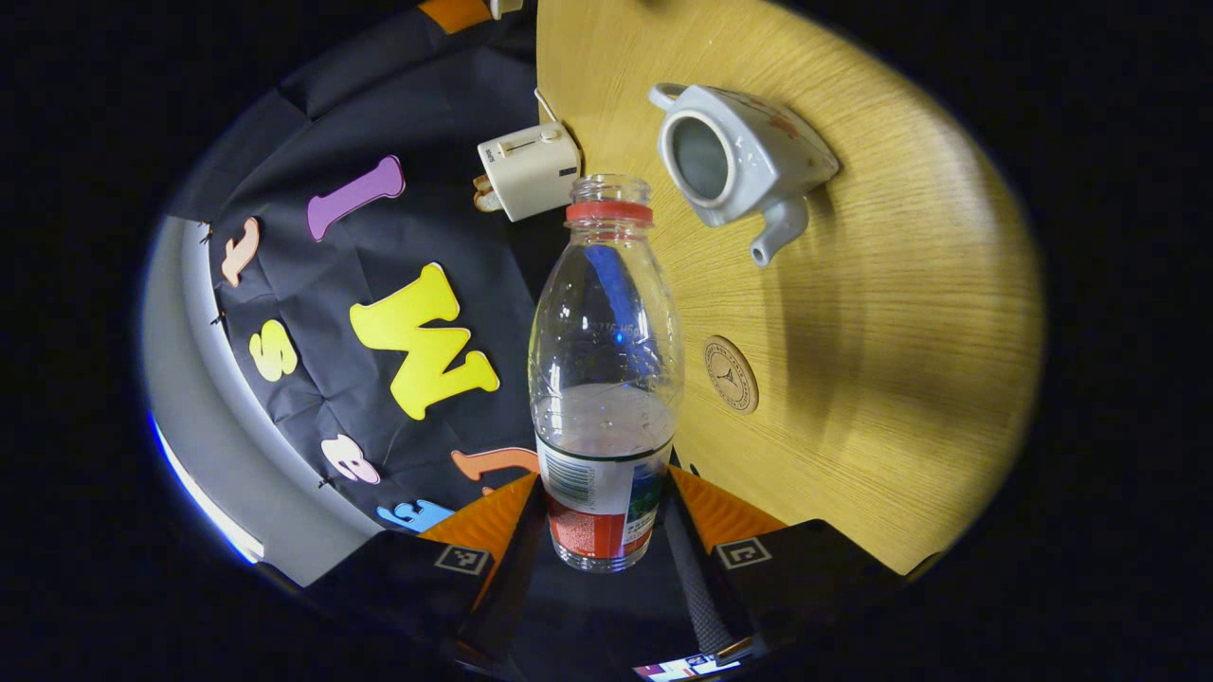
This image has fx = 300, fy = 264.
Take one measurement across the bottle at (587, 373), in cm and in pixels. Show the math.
Physical span ~ 5.5 cm
Opposite edges: (529, 373), (682, 373)
Apparent span = 682 - 529 = 153 px
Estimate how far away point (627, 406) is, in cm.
9.7
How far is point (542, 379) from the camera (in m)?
0.102
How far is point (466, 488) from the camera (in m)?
0.719
